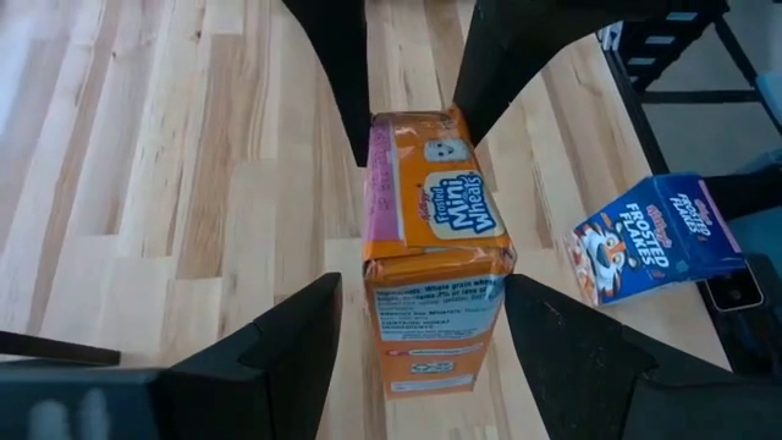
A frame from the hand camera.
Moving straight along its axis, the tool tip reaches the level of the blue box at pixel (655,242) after 6.5in.
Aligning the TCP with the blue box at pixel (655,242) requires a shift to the right.
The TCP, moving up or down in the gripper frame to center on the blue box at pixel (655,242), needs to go 2.1in down.
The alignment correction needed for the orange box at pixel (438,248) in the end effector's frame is 0.1in to the right and 0.6in up.
